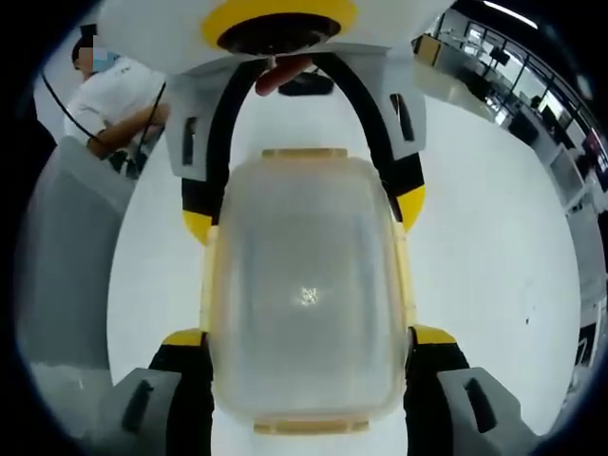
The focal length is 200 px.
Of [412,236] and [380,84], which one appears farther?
[412,236]

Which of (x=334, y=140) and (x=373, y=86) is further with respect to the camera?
(x=334, y=140)

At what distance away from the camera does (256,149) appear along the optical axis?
9.21 inches

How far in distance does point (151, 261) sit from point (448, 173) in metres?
0.400

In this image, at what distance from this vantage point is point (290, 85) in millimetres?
284

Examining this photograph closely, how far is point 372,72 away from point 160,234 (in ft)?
0.804

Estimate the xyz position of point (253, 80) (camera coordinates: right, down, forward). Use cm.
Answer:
(-2.6, -7.5, 7.4)

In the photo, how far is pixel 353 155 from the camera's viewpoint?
0.757 feet

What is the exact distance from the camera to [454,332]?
0.147m

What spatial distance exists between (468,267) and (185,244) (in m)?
0.313

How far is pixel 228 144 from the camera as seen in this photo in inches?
3.73

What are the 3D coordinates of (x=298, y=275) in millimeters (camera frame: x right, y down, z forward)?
(-7, 35, 168)

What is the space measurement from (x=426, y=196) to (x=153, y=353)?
0.356 m

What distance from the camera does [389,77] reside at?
0.205 ft

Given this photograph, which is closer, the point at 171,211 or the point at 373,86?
the point at 373,86

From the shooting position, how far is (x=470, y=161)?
24.5cm

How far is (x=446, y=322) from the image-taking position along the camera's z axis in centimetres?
15.2
